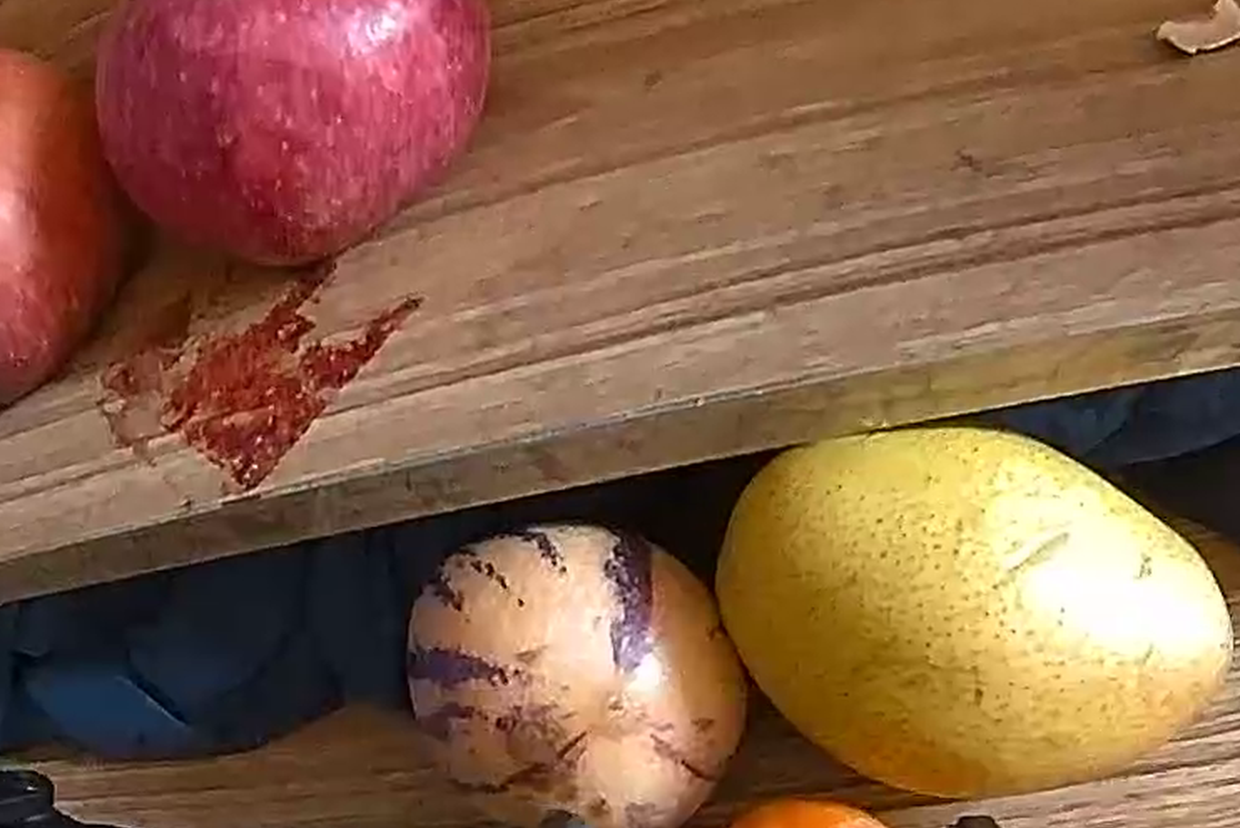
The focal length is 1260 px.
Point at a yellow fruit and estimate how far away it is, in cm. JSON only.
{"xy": [951, 604], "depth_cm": 15.8}
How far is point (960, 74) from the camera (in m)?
0.188
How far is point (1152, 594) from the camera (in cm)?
16.1
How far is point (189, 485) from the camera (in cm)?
18.4
